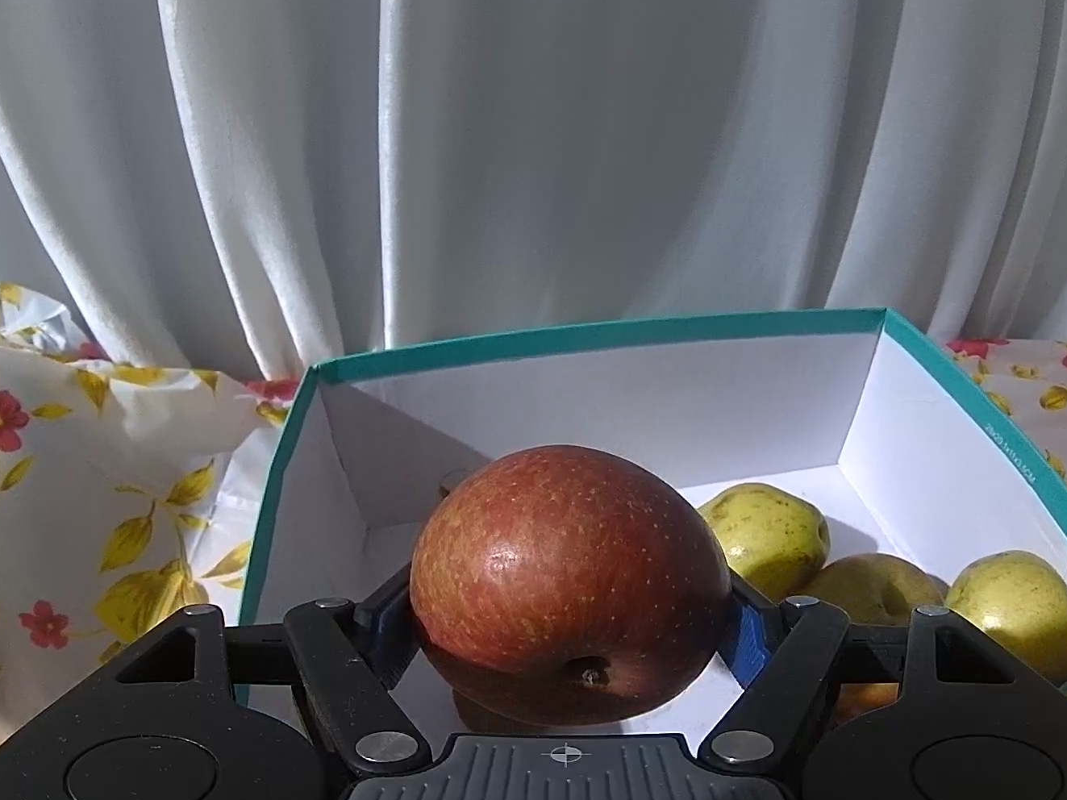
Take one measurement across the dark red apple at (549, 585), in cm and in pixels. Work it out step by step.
Real span ≈ 6.0 cm
Endpoints: (410, 585), (729, 585)
Span in the image = 729 - 410 = 319 px
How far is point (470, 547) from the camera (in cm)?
10.1
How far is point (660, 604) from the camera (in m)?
0.098
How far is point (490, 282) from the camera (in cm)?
39.0
